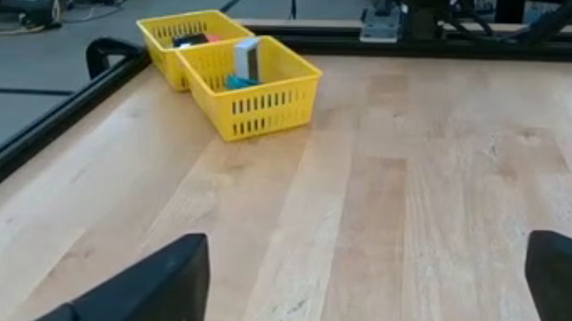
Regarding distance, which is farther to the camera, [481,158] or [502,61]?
[502,61]

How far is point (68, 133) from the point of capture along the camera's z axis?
57.1 cm

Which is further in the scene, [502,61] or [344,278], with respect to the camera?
[502,61]

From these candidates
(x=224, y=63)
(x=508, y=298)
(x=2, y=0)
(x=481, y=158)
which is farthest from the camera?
(x=2, y=0)

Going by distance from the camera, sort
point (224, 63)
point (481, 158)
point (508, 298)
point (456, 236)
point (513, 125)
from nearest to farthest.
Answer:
point (508, 298) → point (456, 236) → point (481, 158) → point (513, 125) → point (224, 63)

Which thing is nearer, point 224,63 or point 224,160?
point 224,160

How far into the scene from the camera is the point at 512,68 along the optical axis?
26.35 inches

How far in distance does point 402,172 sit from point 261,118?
147 mm

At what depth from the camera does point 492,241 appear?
379 millimetres

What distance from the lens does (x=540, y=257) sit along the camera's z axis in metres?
0.099

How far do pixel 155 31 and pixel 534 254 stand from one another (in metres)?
0.692

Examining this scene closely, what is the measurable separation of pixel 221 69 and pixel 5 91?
2.916 meters

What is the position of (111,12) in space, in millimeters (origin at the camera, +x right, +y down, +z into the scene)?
(-1441, -1231, 4585)

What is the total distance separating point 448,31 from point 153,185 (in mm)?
474

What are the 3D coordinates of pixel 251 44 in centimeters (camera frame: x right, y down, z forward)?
(-3.7, -12.6, 59.2)

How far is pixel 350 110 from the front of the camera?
1.923 ft

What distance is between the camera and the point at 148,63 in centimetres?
74.3

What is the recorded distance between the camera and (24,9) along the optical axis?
422.8cm

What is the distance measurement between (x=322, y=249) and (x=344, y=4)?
3195mm

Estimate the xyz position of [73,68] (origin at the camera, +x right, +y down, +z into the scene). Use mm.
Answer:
(-1310, -573, 3424)

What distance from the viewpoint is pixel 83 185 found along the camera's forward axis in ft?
1.565

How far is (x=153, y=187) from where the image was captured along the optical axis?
46.8 centimetres

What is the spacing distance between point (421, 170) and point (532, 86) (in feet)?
0.802
